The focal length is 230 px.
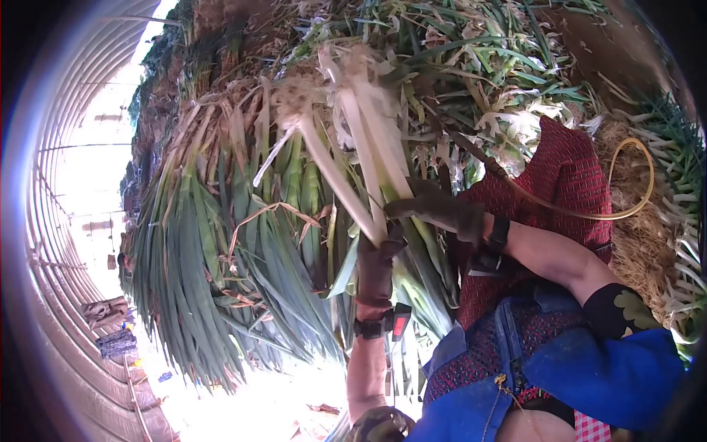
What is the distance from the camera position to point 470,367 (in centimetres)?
20.6

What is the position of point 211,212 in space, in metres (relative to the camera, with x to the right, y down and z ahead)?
(-0.450, -0.041, 0.533)

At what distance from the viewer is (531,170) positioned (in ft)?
1.354

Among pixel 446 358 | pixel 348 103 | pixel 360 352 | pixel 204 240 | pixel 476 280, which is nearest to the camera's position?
pixel 446 358

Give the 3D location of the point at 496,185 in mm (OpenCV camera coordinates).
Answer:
(238, -78, 374)

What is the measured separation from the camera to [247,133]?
22.17 inches

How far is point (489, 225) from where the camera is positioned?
0.293m

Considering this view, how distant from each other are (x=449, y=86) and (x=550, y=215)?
514mm

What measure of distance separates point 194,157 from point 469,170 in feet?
2.789

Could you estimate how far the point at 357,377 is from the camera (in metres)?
0.325

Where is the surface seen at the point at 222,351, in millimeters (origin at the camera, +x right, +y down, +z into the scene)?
(-398, 337, 450)

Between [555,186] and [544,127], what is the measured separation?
0.476ft

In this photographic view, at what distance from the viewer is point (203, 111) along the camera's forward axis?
0.503m

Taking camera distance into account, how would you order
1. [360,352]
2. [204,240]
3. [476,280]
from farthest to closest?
[204,240]
[476,280]
[360,352]

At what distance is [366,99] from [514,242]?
0.973 feet

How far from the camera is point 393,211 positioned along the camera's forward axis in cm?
35.0

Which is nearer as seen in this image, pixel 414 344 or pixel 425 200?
pixel 425 200

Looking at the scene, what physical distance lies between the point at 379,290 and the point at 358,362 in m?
0.133

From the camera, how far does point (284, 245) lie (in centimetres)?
53.4

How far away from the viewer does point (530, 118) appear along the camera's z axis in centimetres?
55.5

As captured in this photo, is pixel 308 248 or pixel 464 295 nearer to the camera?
pixel 464 295

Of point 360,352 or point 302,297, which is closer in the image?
point 360,352

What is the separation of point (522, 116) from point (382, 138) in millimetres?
592
